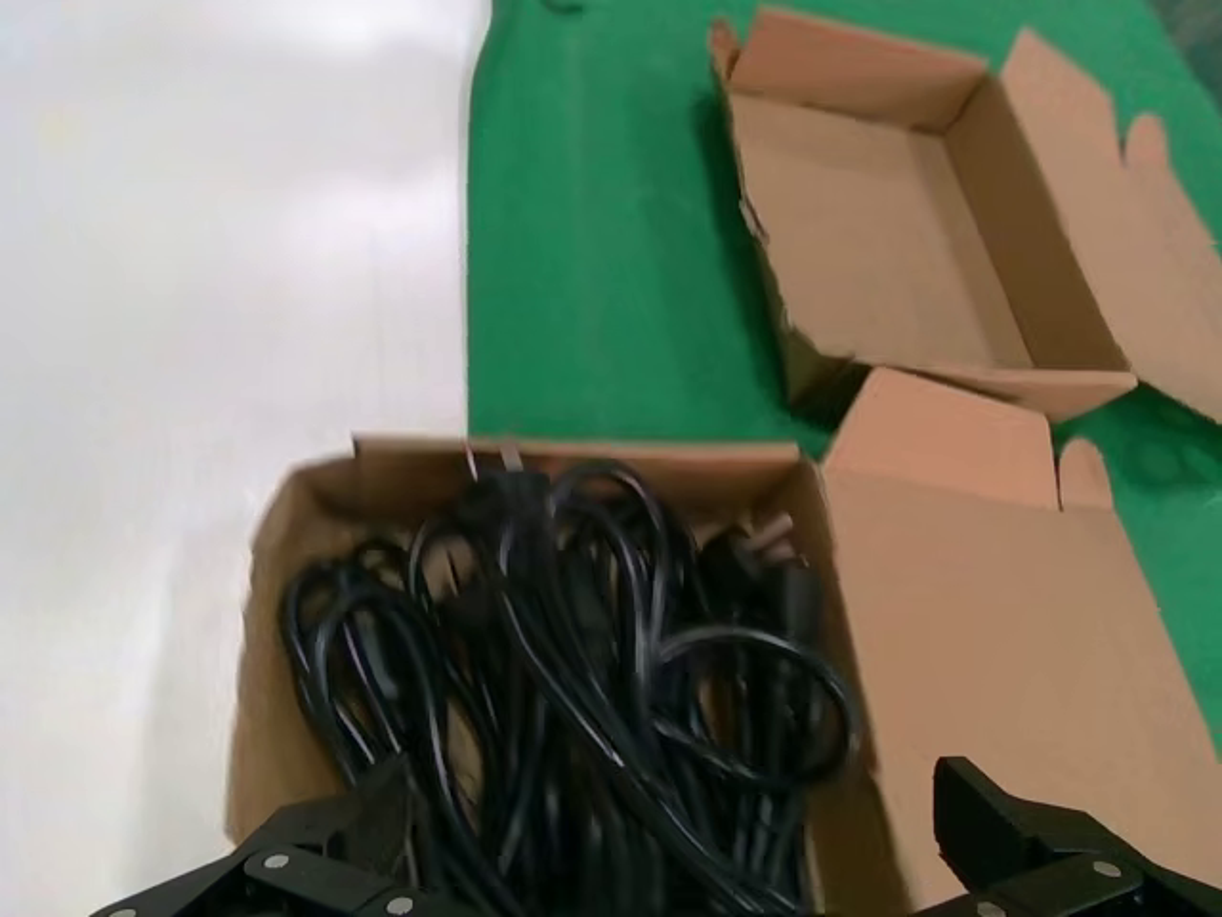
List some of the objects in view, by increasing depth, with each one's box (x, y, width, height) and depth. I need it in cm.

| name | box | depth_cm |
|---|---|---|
| black power cable | [281, 462, 578, 455] | 22.2 |
| brown cardboard box | [229, 371, 993, 544] | 33.3 |
| green cloth | [468, 0, 754, 741] | 39.4 |
| brown cardboard box | [710, 10, 512, 408] | 49.6 |

